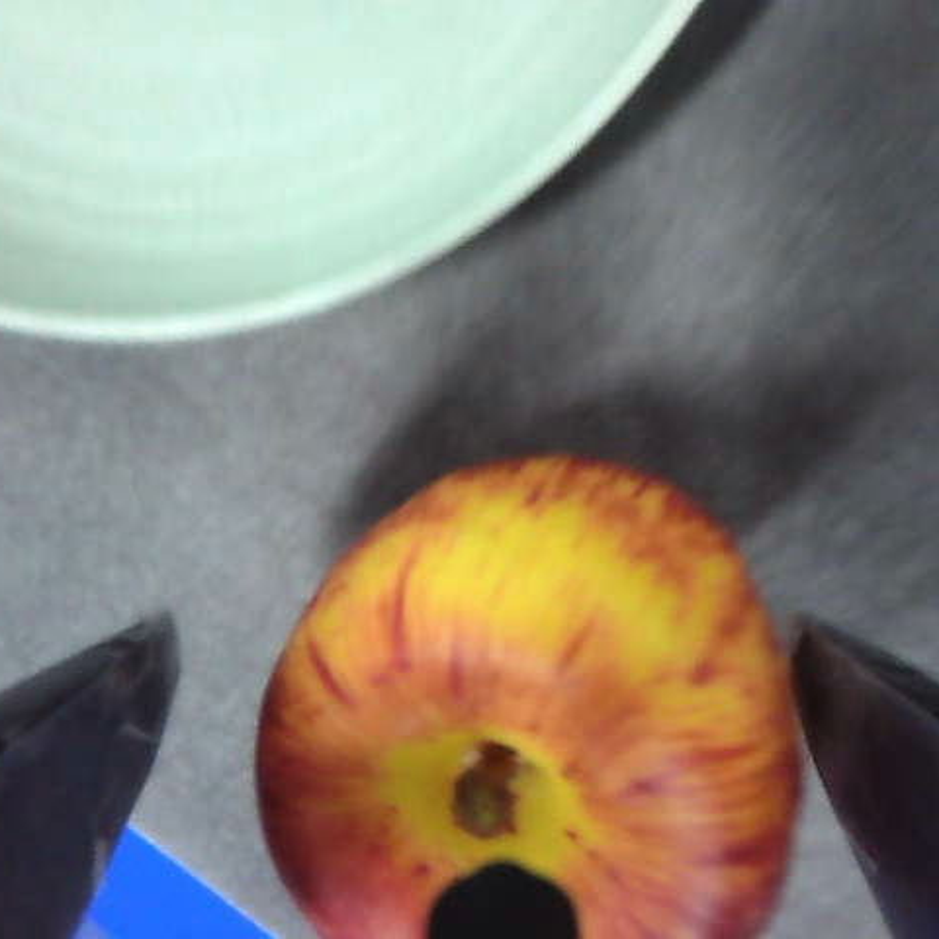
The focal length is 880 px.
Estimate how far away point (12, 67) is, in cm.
15.0
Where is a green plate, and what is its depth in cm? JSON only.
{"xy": [79, 167], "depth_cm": 15.0}
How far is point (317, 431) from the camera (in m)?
0.160
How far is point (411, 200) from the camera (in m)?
0.131
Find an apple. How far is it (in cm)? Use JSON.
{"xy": [533, 679], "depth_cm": 9.6}
